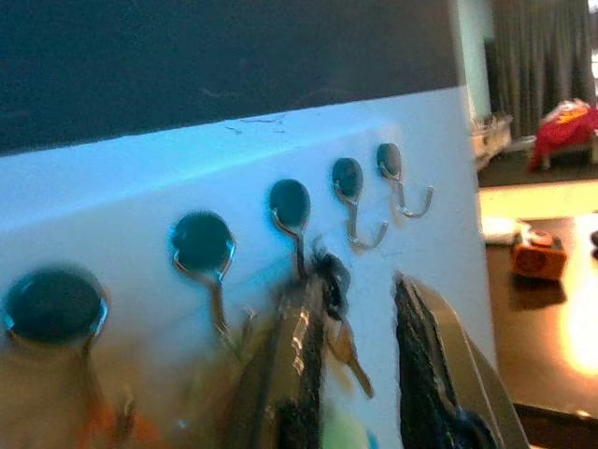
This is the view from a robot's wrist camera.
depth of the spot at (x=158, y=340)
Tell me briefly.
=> About 11 centimeters.
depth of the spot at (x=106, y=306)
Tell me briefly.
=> About 10 centimeters.
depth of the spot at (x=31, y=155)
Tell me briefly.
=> About 9 centimeters.
